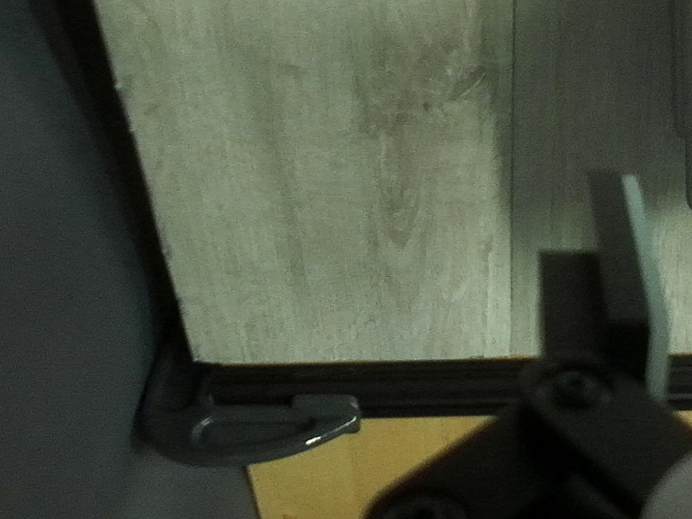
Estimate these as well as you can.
the surface at column 381, row 29 observed depth:
381 millimeters.
depth to the surface at column 256, row 17:
385 millimeters.
the surface at column 578, row 62-the surface at column 200, row 341 closer to camera:
The surface at column 578, row 62.
the surface at column 514, row 45 camera distance:
377 millimeters.
larger camera distance the surface at column 28, row 73 or the surface at column 108, row 422:
The surface at column 108, row 422.
spatial distance the surface at column 256, row 17 to the surface at column 28, row 73:
90 millimeters.
est. distance the surface at column 514, row 45 to the surface at column 578, row 62:
27 millimeters.
